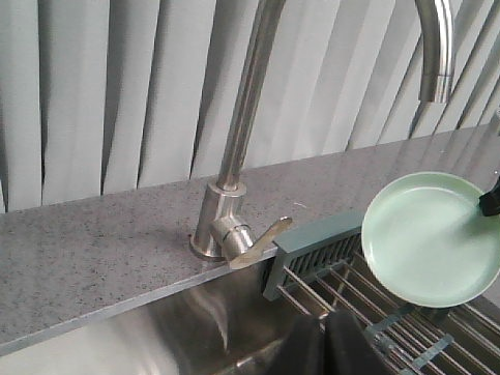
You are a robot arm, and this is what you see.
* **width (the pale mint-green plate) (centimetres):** 14.8
